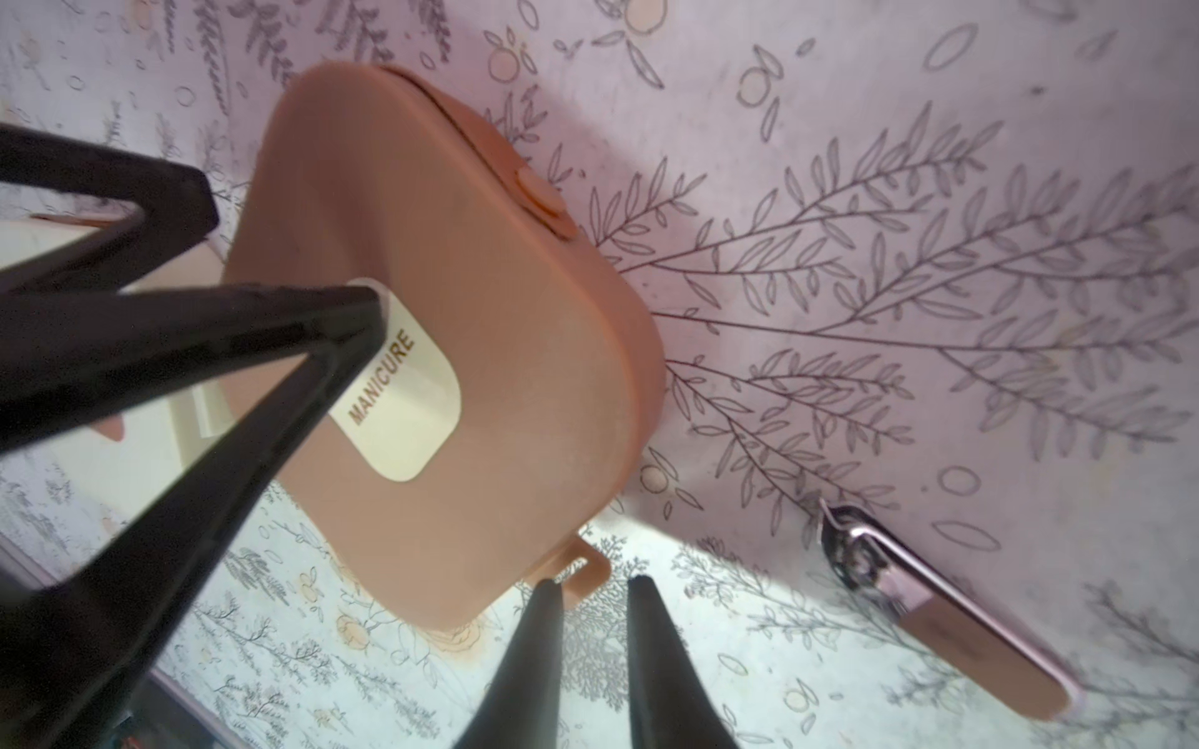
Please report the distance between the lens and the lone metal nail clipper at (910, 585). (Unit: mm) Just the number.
82
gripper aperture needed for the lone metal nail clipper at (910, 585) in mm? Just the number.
13
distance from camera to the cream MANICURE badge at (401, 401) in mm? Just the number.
99
